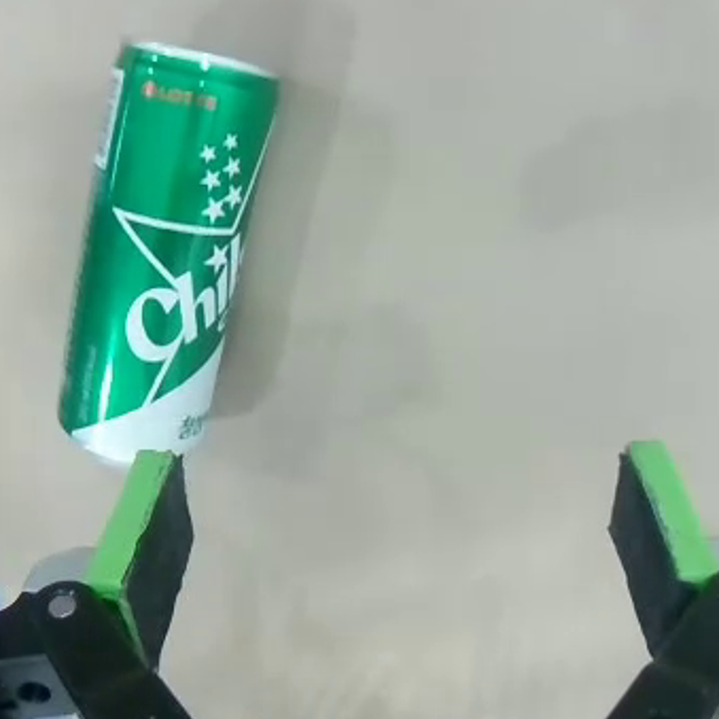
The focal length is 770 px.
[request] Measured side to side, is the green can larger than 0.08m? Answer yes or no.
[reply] no
